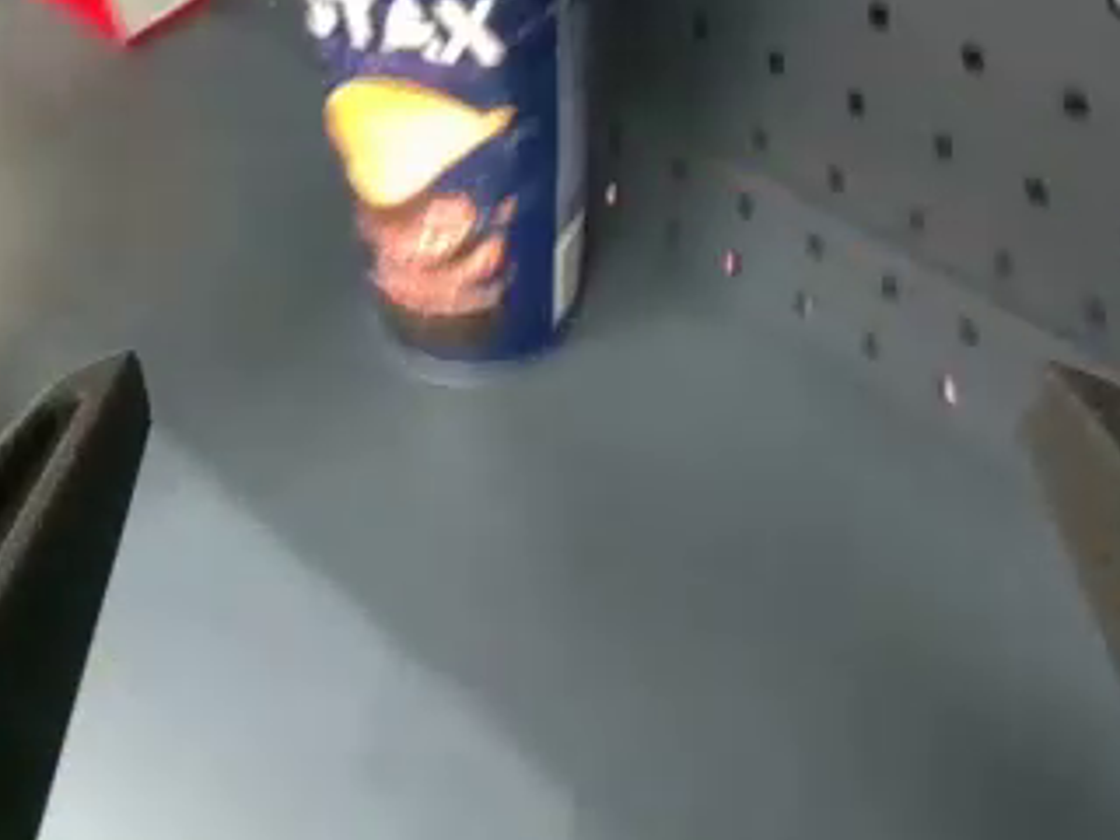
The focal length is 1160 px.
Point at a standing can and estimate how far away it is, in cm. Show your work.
Pixel: (439, 82)
Edges: (327, 85), (575, 71)
Apparent span = sqrt((575 - 327)^2 + (85 - 71)^2) = 248 px
Real span: about 6.2 cm
Distance from the camera = focal length * real span / apparent span = 1160 * 6.2 / 248 = 29.0 cm
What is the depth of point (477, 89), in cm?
27.9
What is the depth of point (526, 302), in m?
0.346
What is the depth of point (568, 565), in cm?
33.9
